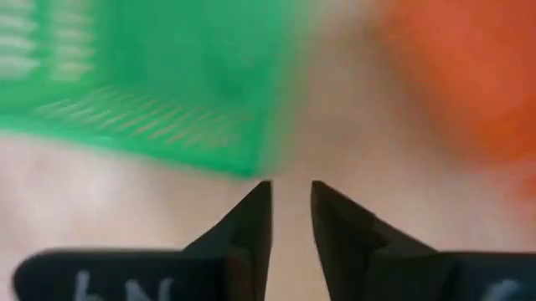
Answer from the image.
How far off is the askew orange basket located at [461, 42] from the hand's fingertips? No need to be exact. approx. 10 centimetres
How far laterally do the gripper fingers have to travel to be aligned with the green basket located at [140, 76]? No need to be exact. left by 8 centimetres
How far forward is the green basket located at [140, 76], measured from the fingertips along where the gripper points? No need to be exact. approx. 5 centimetres
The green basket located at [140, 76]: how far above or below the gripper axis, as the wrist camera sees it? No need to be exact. up by 4 centimetres
